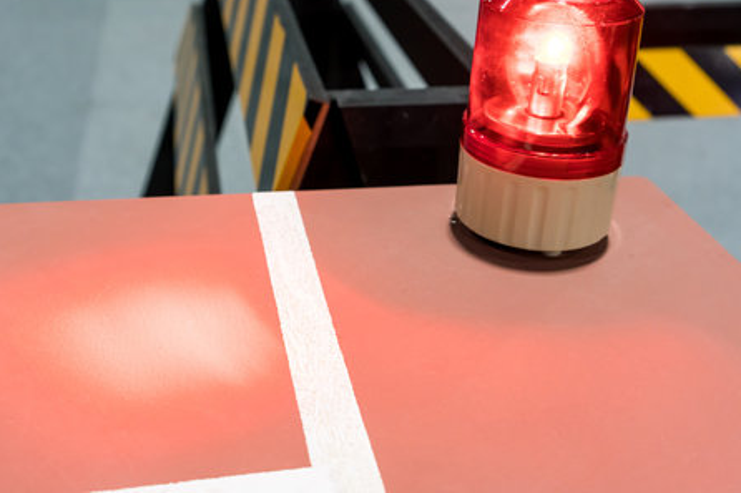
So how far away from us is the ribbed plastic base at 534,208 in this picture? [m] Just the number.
0.726
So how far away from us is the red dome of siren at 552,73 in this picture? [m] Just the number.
0.738
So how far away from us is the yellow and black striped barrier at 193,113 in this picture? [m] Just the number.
1.754
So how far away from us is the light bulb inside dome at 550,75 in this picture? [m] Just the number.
0.738
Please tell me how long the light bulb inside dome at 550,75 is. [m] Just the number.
0.048
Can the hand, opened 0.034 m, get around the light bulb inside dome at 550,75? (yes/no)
Yes
